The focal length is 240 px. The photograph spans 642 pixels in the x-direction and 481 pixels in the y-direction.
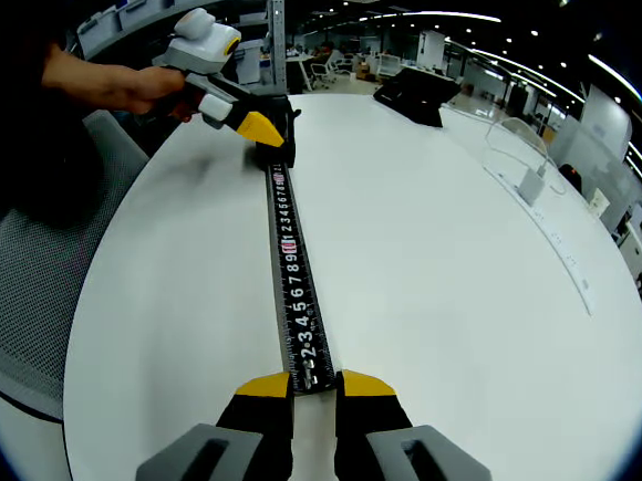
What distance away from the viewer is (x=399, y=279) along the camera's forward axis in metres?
0.170

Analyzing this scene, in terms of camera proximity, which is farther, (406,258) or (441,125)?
(441,125)

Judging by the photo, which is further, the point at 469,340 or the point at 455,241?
the point at 455,241

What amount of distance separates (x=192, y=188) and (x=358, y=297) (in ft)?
0.749

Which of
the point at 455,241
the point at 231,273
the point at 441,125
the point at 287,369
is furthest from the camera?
the point at 441,125

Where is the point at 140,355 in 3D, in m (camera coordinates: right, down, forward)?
(-0.130, 0.080, 0.116)

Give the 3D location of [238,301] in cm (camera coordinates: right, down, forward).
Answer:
(-5.8, 4.2, 15.3)

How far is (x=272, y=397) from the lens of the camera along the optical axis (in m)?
0.074

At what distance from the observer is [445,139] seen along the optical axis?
38.8 cm

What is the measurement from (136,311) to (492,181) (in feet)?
1.558

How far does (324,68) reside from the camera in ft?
10.809

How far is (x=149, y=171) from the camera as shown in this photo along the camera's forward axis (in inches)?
11.59

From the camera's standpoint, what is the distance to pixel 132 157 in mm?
301

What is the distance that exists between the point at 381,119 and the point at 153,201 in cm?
42.9

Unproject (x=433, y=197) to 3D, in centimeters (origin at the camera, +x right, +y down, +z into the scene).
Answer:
(12.9, -5.1, 24.5)

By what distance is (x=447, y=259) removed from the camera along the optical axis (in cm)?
18.5

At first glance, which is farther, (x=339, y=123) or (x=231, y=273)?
(x=339, y=123)

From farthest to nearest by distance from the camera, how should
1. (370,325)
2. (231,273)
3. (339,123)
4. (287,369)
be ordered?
(339,123) > (231,273) > (370,325) > (287,369)

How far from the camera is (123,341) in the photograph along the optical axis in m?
0.120

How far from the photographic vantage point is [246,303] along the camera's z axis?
0.152 meters

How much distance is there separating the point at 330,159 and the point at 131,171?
0.342 metres

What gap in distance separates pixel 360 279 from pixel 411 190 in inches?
5.51

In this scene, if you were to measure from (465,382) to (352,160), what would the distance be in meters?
0.268
